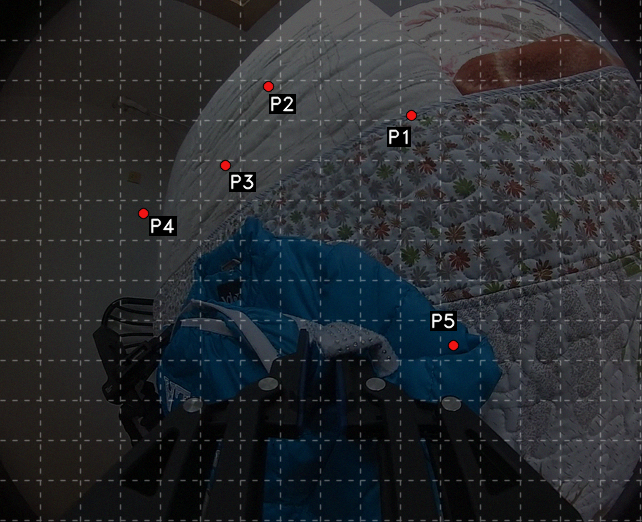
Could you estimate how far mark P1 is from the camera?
Roughly 16.5 cm.

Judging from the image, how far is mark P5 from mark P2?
approx 49.4 cm

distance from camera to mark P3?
The camera is 41.3 cm from mark P3.

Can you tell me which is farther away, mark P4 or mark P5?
Probably mark P4.

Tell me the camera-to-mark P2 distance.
Depth: 36.3 cm.

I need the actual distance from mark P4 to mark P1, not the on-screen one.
My estimate is 159.6 cm.

